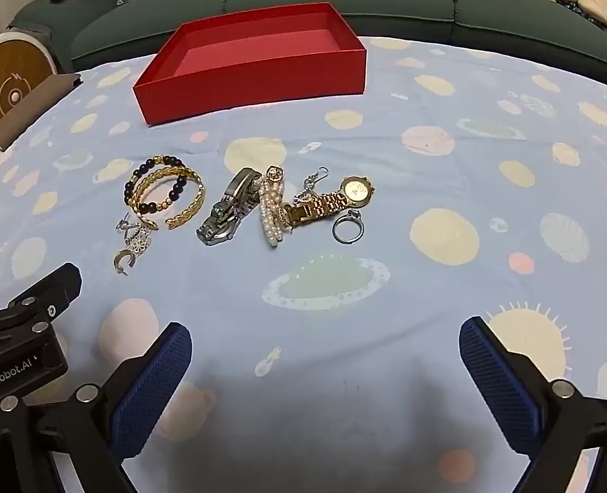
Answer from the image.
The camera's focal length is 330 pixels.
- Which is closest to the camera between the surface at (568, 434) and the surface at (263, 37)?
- the surface at (568, 434)
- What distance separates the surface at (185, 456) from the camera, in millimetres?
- 137 mm
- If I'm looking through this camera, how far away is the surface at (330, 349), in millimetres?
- 168 mm
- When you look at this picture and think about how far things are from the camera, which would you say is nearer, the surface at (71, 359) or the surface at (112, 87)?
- the surface at (71, 359)
